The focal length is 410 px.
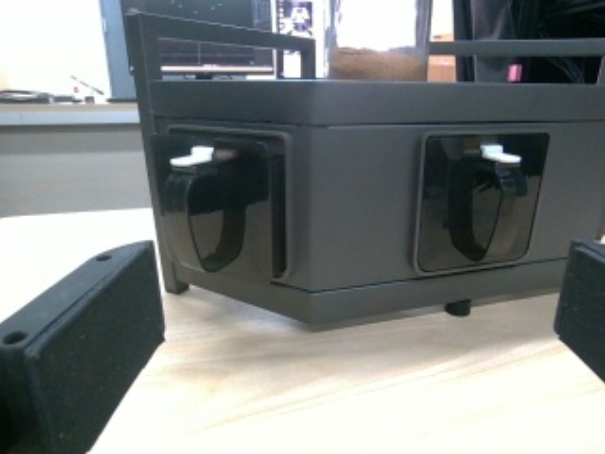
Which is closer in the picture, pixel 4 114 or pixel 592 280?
pixel 592 280

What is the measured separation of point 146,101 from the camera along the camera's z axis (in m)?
0.233

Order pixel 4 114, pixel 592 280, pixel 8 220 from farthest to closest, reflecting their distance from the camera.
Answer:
pixel 4 114 → pixel 8 220 → pixel 592 280

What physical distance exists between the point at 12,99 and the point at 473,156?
1635mm

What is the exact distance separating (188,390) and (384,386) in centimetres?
9.2

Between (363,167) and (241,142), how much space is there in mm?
60

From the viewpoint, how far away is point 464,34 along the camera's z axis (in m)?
1.756

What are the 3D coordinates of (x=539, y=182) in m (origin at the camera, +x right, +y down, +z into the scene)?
(0.138, -0.026, 0.233)

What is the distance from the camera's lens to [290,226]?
0.203 metres

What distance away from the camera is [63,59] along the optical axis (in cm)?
306.0

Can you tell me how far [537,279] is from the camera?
10.08 inches

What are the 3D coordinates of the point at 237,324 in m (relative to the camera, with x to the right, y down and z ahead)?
(-0.039, 0.059, 0.250)

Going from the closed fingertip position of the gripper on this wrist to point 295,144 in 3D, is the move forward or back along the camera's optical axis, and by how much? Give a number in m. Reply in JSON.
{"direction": "forward", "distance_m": 0.077}

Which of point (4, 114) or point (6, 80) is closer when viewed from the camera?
point (4, 114)

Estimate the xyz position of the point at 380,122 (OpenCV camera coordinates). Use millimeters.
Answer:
(37, -50, 194)

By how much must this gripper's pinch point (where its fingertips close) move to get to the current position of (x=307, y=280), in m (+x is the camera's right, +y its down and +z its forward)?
(-0.011, 0.019, 0.094)

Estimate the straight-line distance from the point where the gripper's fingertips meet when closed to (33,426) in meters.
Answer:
0.078

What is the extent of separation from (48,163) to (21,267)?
1261mm

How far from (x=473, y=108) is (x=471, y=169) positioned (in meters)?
0.032

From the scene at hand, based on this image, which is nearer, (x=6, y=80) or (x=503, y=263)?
(x=503, y=263)

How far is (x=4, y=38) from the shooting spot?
3.052 metres

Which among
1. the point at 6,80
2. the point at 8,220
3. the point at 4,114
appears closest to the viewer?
the point at 8,220

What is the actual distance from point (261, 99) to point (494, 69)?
152.9 centimetres

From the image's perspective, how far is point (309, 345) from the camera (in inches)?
8.89

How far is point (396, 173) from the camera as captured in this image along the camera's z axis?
0.669 ft

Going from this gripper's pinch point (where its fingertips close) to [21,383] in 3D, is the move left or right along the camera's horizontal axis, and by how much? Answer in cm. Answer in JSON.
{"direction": "left", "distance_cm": 5.2}

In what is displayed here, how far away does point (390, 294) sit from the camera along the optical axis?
223mm
